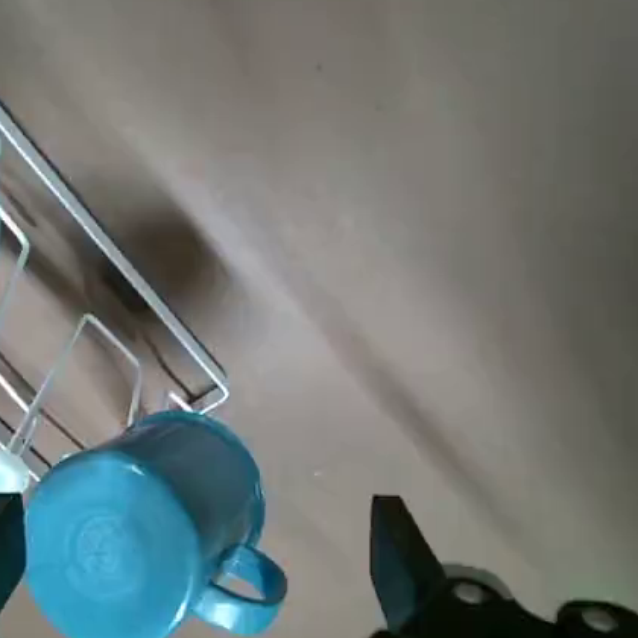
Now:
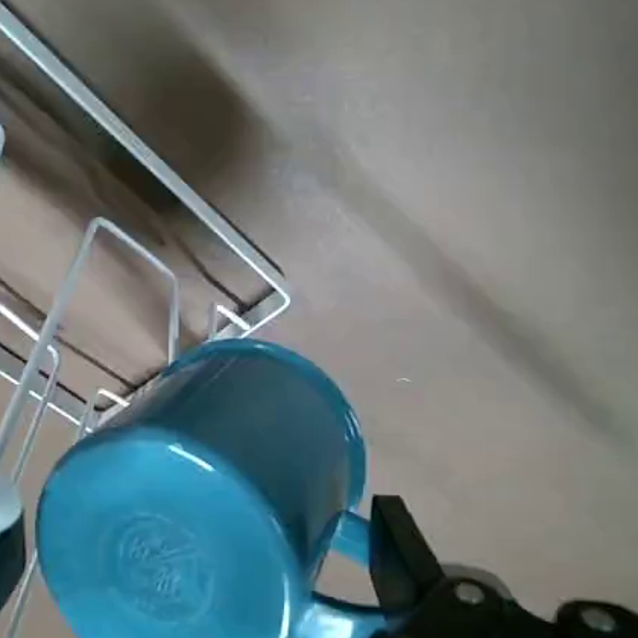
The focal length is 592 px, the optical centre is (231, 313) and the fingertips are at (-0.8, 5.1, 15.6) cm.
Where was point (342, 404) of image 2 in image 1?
[255, 474]
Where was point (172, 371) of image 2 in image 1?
[132, 428]
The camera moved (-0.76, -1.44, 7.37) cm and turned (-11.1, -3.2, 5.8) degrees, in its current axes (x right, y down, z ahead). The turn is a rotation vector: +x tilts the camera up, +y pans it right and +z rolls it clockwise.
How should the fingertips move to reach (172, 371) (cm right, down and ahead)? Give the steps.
Same point in image 1: (132, 428)
Lens distortion: small
Corrected for the turn = (132, 428) rotated by (11.1, 3.2, -5.8) degrees = (173, 319)
Disparity in y = 319 - 371 = -52 px
Pixels from centre = 319 - 313 = 6 px
Depth = (focal length * move down - pixels from centre * move ahead) / disparity = (592 * (-1.44) - 6 * 7.37) / (-52) = (-852.48 - 44.22) / (-52) = -896.7 / (-52) = 17.2 cm
Right of the camera = (x - centre x) * depth / focal length = (172 - 231) * 17.2 / 592 = -1.7 cm
Down from the camera = (y - centre y) * depth / focal length = (371 - 313) * 17.2 / 592 = 1.7 cm
From the fingertips = (right, down, depth) - fingertips = (-1.7, 1.7, 17.2) - (-0.8, 5.1, 15.6) = (-0.9, -3.4, 1.6) cm
Between the fingers? no
